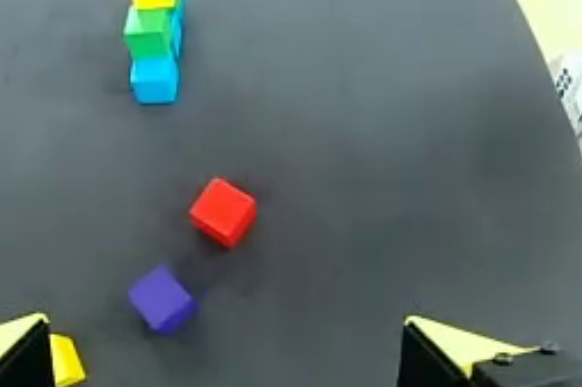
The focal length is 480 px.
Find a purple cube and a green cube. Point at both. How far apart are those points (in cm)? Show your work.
Purple cube: pixel (159, 296), depth ≈ 28.0 cm
Green cube: pixel (147, 28), depth ≈ 34.2 cm
Offset across the image ≈ 17.7 cm
Depth offset = 34.2 - 28.0 = 6.2 cm
Distance = √(offset across the image² + depth offset²) = √(17.7² + 6.2²) = 18.8 cm
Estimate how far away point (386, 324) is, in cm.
28.5
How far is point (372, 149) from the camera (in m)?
0.347
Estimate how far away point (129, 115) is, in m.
0.380
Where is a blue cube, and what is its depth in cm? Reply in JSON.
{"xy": [152, 74], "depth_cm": 35.9}
